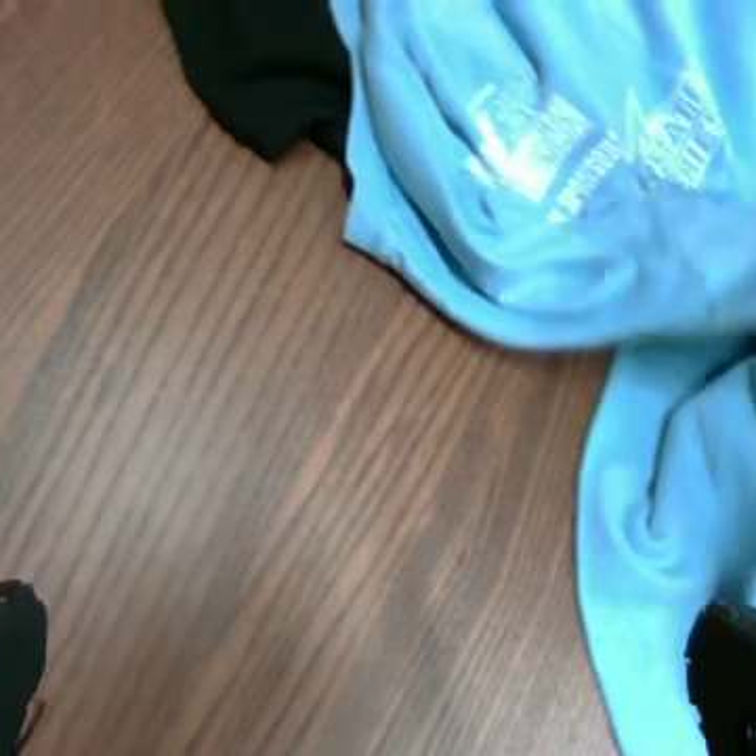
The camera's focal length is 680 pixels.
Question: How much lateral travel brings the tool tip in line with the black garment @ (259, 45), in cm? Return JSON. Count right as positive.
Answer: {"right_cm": -5.0}

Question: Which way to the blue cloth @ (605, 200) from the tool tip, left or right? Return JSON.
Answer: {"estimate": "right"}

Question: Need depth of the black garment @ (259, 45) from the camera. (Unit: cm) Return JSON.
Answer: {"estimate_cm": 30.2}

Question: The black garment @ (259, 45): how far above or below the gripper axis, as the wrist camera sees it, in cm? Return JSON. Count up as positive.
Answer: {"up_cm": 7.3}

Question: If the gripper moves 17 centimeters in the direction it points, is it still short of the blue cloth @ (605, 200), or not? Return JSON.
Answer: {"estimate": true}

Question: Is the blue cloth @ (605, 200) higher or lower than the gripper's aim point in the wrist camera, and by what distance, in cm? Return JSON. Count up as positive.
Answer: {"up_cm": 0.5}

